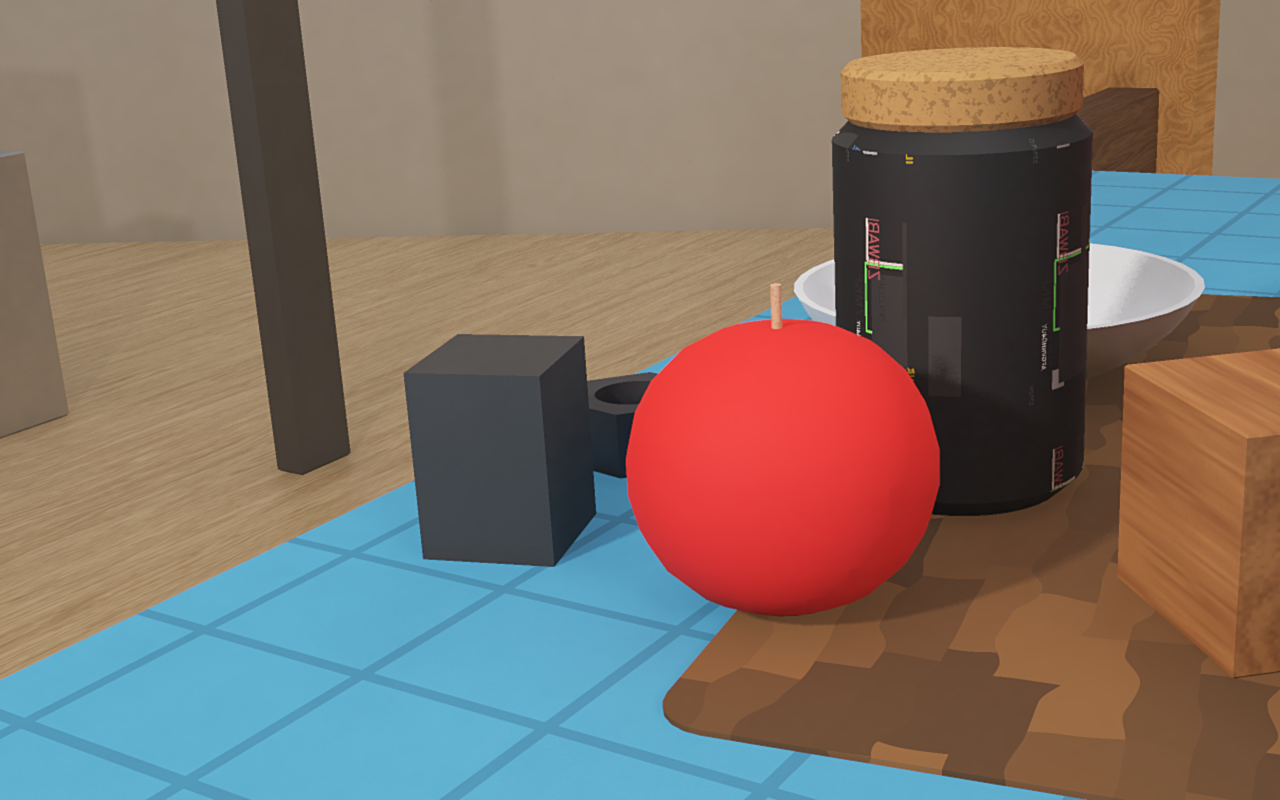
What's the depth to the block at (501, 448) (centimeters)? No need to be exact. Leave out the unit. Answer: 42
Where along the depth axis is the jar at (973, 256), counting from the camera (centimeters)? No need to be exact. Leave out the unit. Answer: 41
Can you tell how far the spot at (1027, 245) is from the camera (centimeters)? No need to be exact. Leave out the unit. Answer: 41
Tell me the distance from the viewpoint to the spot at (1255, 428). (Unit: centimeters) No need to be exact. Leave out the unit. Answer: 33
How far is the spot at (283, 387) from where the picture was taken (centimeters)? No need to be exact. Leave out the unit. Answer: 241
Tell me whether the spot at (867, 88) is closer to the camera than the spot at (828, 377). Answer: No.
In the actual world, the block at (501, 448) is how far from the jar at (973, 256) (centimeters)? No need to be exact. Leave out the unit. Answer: 13
